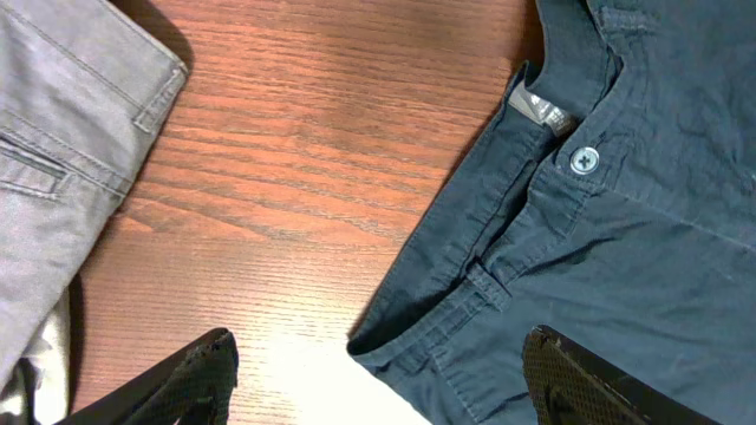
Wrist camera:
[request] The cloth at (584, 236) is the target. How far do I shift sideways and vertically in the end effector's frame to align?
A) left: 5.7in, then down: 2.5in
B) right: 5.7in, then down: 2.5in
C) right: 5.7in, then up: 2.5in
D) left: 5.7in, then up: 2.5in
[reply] B)
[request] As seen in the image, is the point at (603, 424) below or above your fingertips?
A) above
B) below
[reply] B)
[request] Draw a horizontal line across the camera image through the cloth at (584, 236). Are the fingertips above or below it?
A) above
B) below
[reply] B)
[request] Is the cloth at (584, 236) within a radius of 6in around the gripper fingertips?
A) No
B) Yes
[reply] A)
